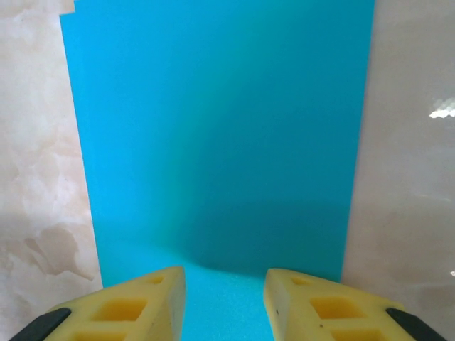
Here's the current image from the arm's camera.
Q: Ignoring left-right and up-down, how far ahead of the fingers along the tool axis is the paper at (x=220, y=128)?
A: 0.013 metres forward.
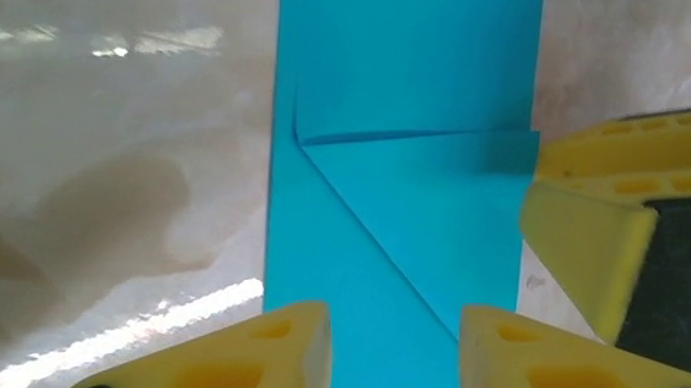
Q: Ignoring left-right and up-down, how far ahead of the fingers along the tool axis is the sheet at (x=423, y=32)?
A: 0.077 metres forward.
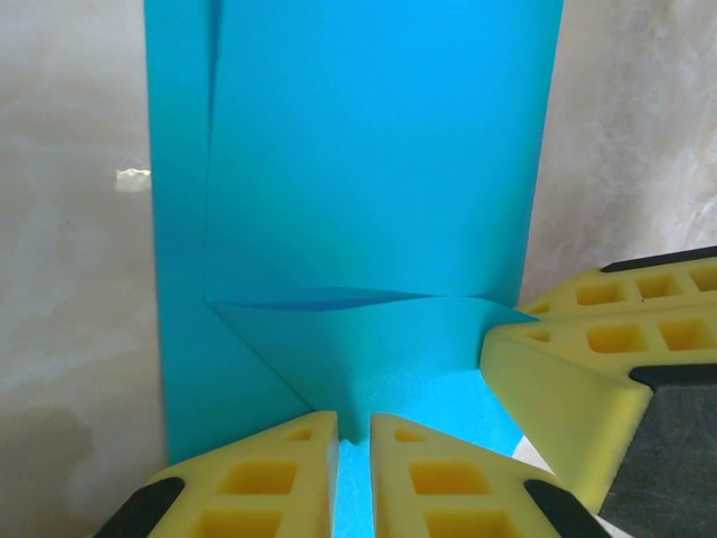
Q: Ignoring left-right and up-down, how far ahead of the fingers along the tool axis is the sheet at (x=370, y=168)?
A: 0.017 metres forward.
